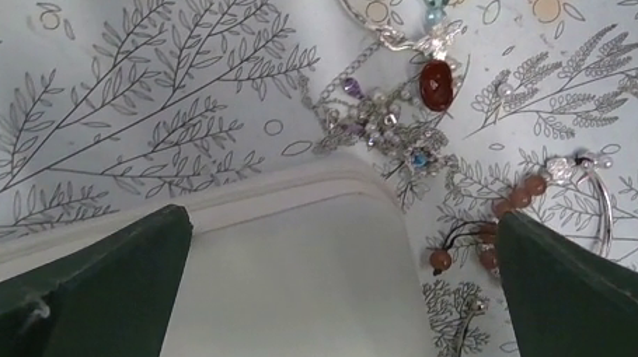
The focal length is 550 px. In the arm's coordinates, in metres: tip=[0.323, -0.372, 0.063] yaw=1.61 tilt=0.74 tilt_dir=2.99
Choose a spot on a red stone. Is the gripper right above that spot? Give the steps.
Red stone: pixel (435, 83)
Going straight down, the gripper lands at: (322, 197)
Error right in the picture ~ 0.042 m
Error up in the picture ~ 0.036 m
Picture right, in the arm's axes = (cos(yaw), sin(yaw)) = (cos(1.61), sin(1.61)) = (-0.039, 0.999)
Picture up, in the arm's axes = (-sin(yaw), cos(yaw)) = (-0.999, -0.039)
Move = error right * picture right + error up * picture up = 0.042 * (-0.039, 0.999) + 0.036 * (-0.999, -0.039) = (-0.038, 0.041) m
New position = tip + move = (0.323, -0.372) + (-0.038, 0.041) = (0.285, -0.331) m
Length of the move = sqrt((-0.038)**2 + 0.041**2) = 0.056 m
Lined up (within 0.02 m)? 0.056 >= 0.02, so no
